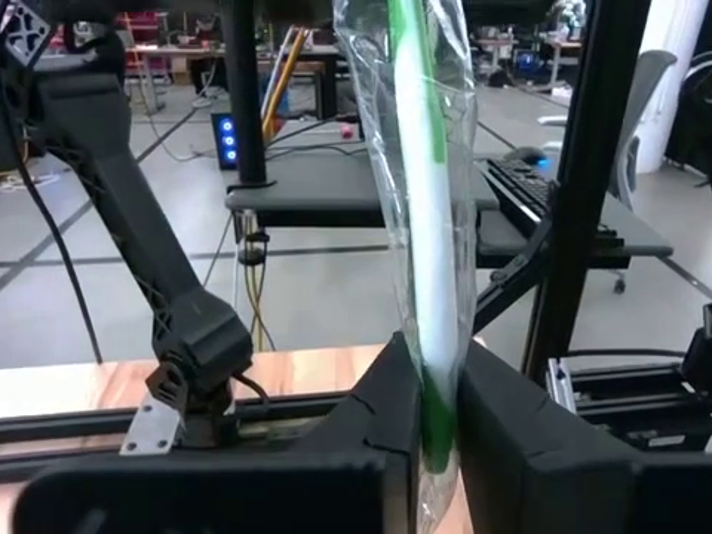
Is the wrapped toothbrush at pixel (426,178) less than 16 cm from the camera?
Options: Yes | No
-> Yes
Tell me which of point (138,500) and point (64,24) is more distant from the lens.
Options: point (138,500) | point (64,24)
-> point (64,24)
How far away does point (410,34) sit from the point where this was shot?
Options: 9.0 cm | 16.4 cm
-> 9.0 cm
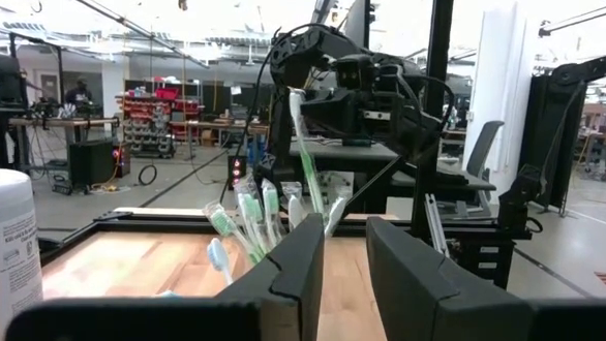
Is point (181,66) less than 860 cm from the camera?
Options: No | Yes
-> Yes
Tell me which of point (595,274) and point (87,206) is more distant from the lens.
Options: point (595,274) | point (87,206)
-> point (87,206)
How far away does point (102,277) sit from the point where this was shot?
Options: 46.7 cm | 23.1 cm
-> 46.7 cm
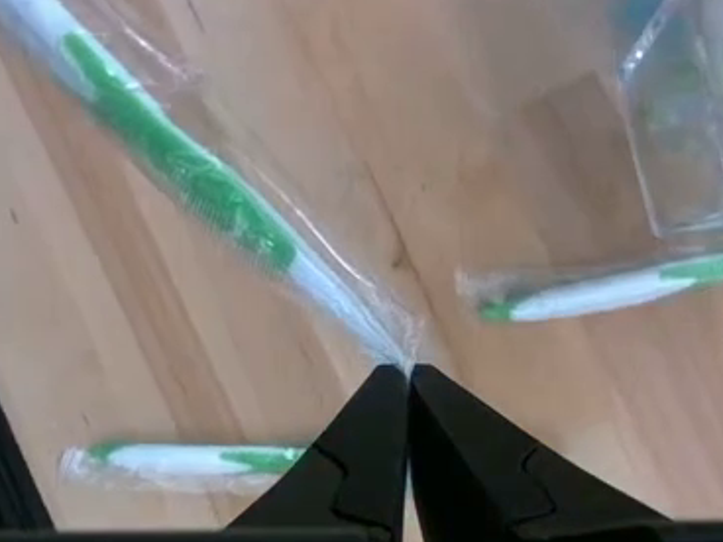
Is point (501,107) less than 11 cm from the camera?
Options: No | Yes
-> No
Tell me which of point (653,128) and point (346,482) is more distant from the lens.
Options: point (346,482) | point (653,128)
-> point (653,128)
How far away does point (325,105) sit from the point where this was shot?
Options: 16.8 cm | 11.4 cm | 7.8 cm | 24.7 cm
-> 24.7 cm
